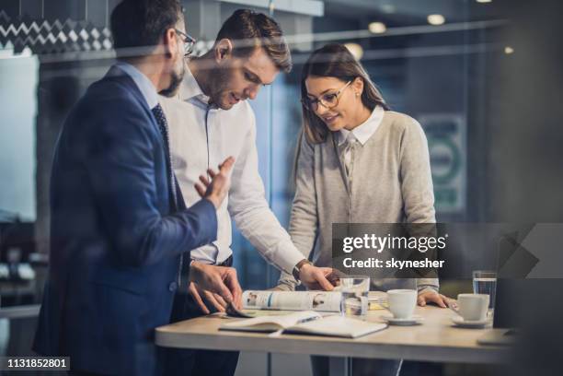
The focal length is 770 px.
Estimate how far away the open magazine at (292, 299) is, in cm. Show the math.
Endpoints: (242, 301), (341, 301)
Actual size: about 31.5 cm
Size in the image = 341 - 242 = 99 px
Depth = focal length * actual size / size in the image = 770 * 31.5 / 99 = 245.0 cm
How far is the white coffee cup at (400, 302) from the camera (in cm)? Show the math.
Endpoints: (387, 303), (416, 303)
Actual size: about 8.3 cm
Size in the image = 416 - 387 = 29 px
Depth = focal length * actual size / size in the image = 770 * 8.3 / 29 = 220.4 cm
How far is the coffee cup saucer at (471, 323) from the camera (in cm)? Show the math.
Endpoints: (451, 321), (491, 323)
Actual size: about 10.9 cm
Size in the image = sqrt((491 - 451)^2 + (323 - 321)^2) = 40 px
Depth = focal length * actual size / size in the image = 770 * 10.9 / 40 = 209.8 cm
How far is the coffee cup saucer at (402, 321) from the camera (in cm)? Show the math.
Endpoints: (384, 320), (423, 321)
Actual size: about 11.0 cm
Size in the image = sqrt((423 - 384)^2 + (321 - 320)^2) = 39 px
Depth = focal length * actual size / size in the image = 770 * 11.0 / 39 = 217.2 cm
